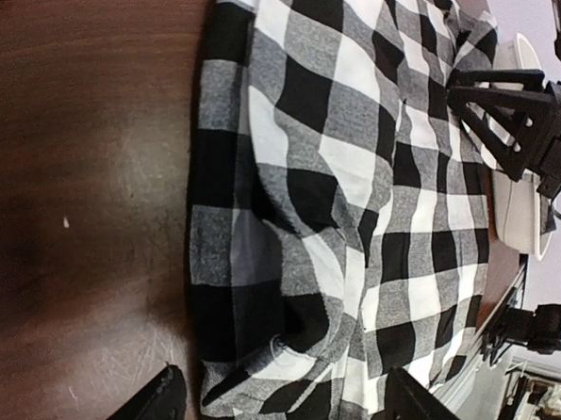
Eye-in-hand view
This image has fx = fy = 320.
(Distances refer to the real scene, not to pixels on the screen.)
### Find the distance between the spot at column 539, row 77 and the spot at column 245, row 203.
25.5 cm

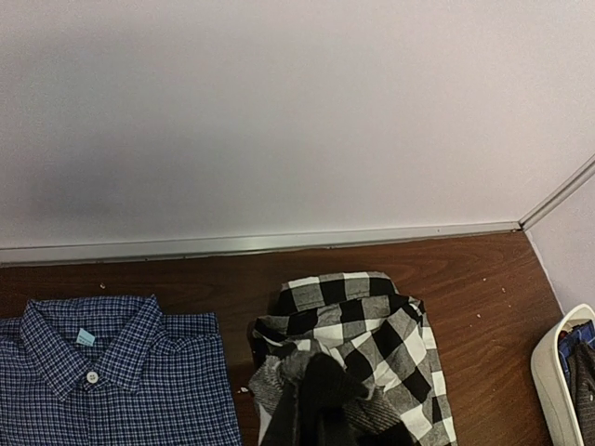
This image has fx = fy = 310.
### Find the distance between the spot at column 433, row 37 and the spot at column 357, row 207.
27.3 cm

